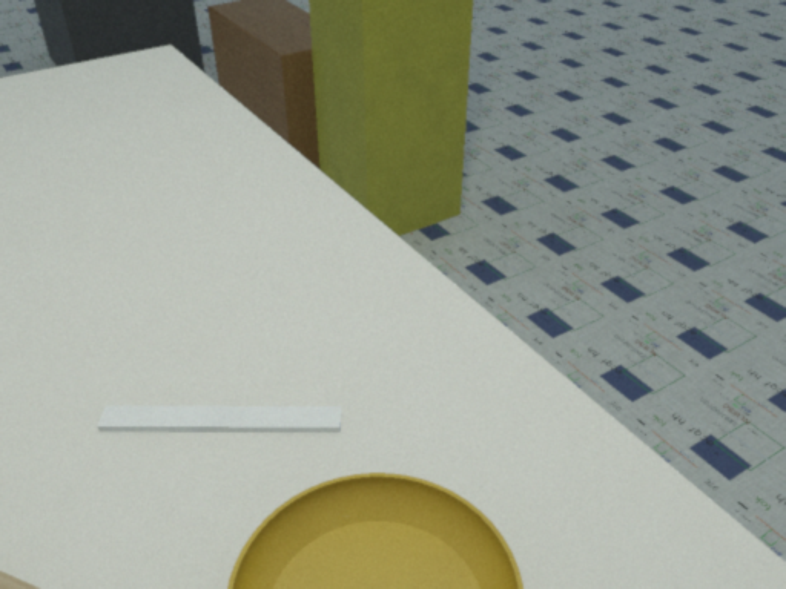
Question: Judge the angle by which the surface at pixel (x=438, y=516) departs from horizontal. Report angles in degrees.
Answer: 49 degrees

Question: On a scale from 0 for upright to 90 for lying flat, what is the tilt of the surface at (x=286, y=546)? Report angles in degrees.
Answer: 47 degrees

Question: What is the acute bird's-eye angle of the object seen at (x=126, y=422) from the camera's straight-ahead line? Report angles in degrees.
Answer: 90 degrees

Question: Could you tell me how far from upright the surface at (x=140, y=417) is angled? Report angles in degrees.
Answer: 89 degrees

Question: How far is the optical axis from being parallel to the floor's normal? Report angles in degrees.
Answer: 53 degrees

